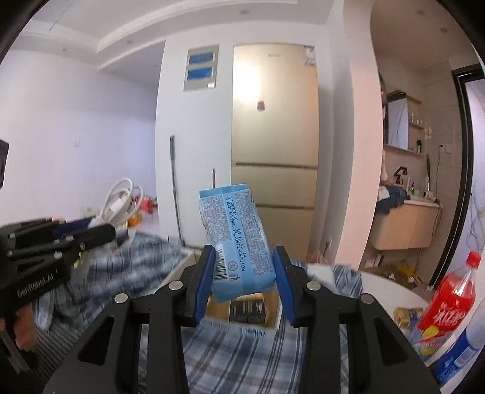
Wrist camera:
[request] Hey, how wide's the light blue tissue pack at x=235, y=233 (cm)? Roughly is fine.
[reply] 3
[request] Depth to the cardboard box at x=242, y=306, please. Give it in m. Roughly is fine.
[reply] 0.30
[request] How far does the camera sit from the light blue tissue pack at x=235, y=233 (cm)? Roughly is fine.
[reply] 12
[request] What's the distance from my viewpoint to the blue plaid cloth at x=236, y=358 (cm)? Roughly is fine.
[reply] 22
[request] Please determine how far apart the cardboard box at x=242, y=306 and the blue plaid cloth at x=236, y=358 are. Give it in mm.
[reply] 99
